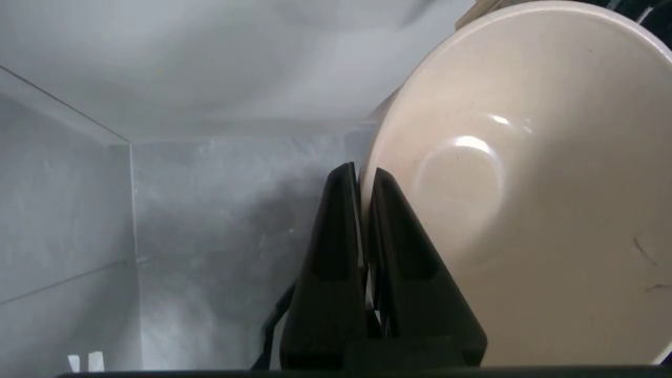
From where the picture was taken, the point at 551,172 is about 15.7 centimeters away.
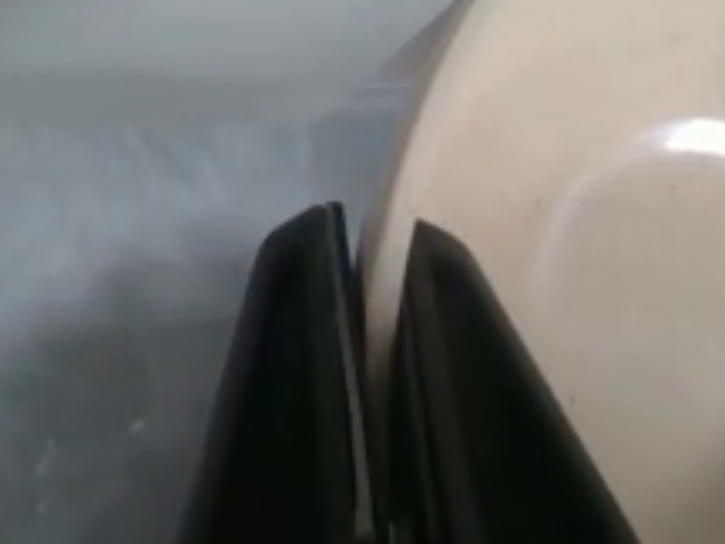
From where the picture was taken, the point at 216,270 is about 78.3 centimeters away.
